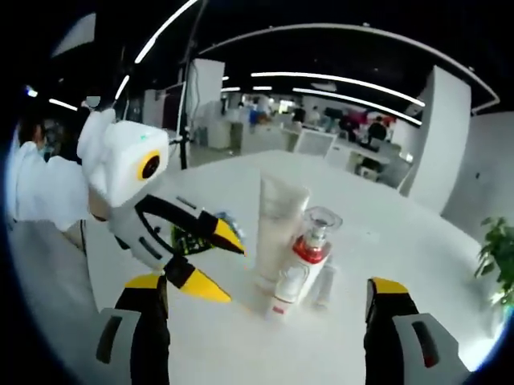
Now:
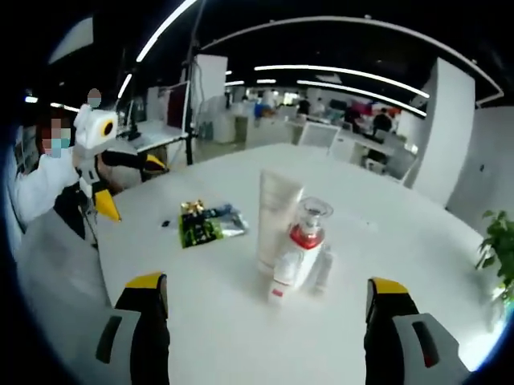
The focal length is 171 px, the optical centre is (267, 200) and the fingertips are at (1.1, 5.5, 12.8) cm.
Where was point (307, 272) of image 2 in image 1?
[309, 286]
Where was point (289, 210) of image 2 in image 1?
[292, 220]
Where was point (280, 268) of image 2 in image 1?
[283, 284]
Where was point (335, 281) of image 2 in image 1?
[338, 295]
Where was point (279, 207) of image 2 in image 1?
[282, 216]
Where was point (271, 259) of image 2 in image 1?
[271, 273]
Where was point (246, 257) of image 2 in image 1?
[243, 269]
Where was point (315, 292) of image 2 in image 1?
[317, 307]
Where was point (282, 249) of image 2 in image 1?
[284, 263]
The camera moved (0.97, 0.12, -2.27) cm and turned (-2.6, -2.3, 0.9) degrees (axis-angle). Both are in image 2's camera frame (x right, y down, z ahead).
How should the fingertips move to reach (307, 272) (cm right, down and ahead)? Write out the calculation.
Same point in image 1: (309, 286)
Lens distortion: too large to triangulate
Depth ~ 23.4 cm
Right of the camera ~ 5.9 cm
Down from the camera ~ 10.6 cm
From the fingertips = (right, down, depth) - fingertips = (5.9, 10.6, 23.4) - (1.1, 5.5, 12.8) = (4.8, 5.1, 10.6) cm
Between the fingers? no
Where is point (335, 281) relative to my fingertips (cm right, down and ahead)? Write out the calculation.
Same point in image 1: (338, 295)
Lens distortion: too large to triangulate
Depth ~ 27.9 cm
Right of the camera ~ 12.8 cm
Down from the camera ~ 15.2 cm
From the fingertips = (right, down, depth) - fingertips = (12.8, 15.2, 27.9) - (1.1, 5.5, 12.8) = (11.7, 9.7, 15.1) cm
Between the fingers? no
